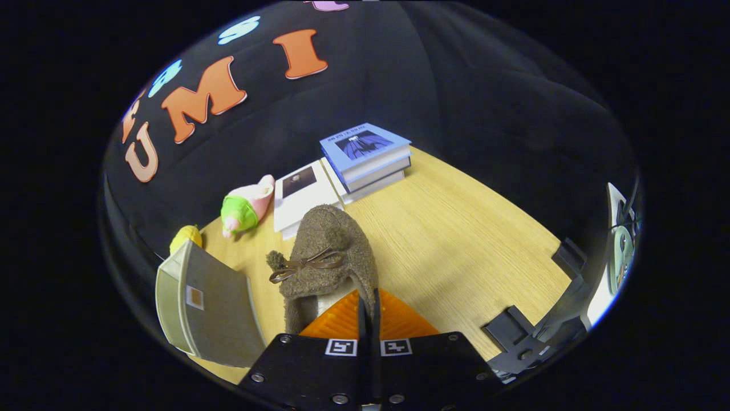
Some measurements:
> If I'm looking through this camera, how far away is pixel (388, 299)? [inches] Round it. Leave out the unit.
5
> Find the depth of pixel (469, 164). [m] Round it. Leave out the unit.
0.76
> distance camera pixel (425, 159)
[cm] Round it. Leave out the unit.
48
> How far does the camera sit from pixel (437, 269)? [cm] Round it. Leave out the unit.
24
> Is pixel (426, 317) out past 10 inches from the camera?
no
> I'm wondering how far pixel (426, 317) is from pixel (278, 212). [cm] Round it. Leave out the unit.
39
